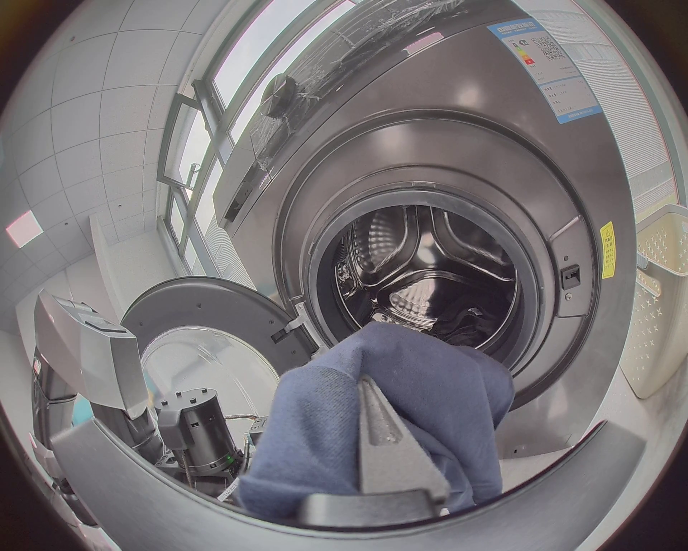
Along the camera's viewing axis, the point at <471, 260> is 40 cm out.
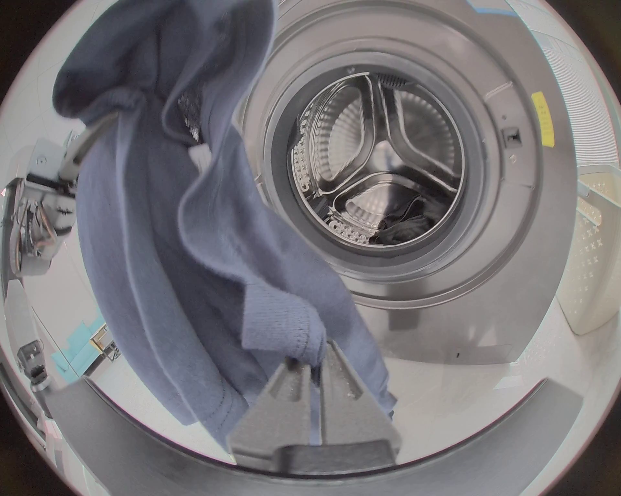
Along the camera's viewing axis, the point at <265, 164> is 26 cm out.
